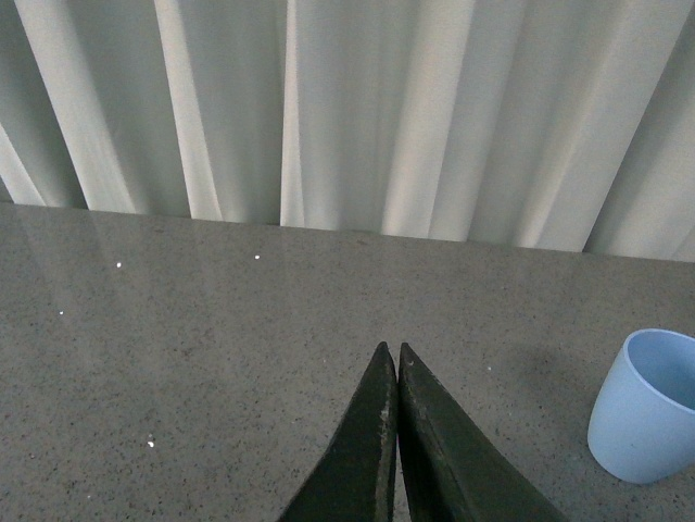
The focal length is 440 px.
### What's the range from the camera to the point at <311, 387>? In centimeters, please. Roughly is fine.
Estimated at 39 centimeters.

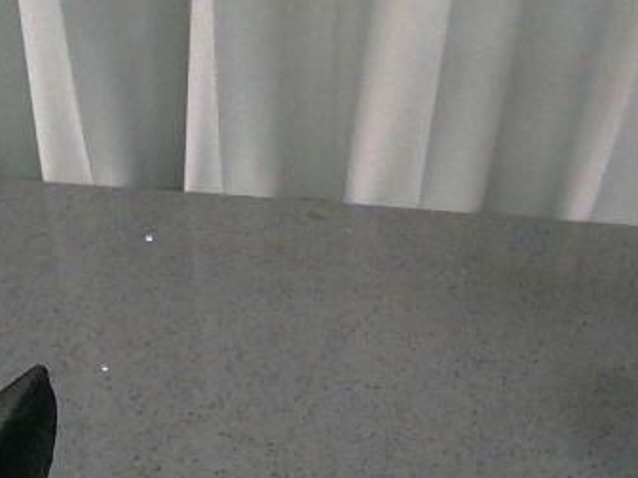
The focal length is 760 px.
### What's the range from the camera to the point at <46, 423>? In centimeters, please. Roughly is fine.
Estimated at 9 centimeters.

